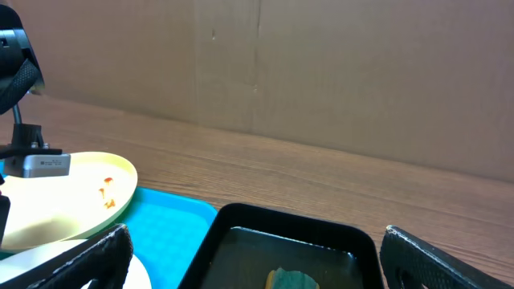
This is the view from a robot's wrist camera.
Tell me whether the jaws would still fall short of the plate at (59, 212) once pushed 30 cm along their axis. (Y/N)
N.
Compared with the jaws, is the plate at (59, 212) on the left or the right? Answer in a sentence.
Pretty sure it's left.
